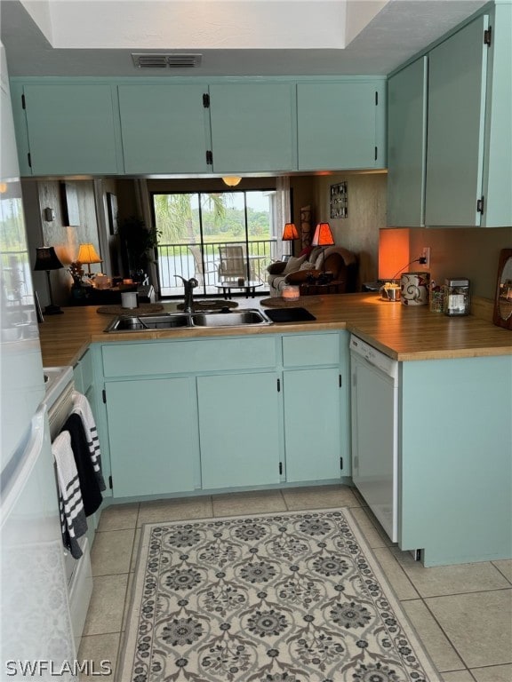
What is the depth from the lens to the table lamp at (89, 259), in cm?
573.0
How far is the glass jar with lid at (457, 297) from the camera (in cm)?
284.8
